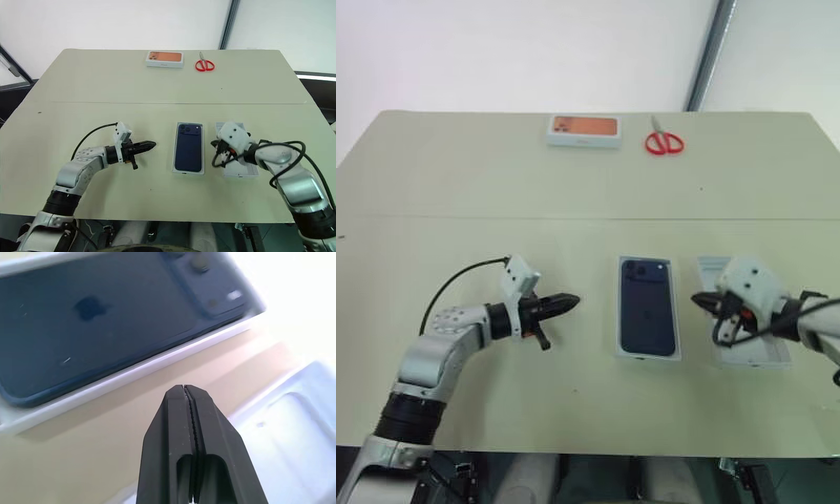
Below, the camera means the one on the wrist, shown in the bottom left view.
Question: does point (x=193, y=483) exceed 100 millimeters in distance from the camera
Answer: no

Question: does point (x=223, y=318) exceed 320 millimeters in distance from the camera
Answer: no

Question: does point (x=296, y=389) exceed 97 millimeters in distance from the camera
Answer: yes

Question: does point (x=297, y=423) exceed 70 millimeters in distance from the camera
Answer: yes

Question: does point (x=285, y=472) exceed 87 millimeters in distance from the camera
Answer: yes

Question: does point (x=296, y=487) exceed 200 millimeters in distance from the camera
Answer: no

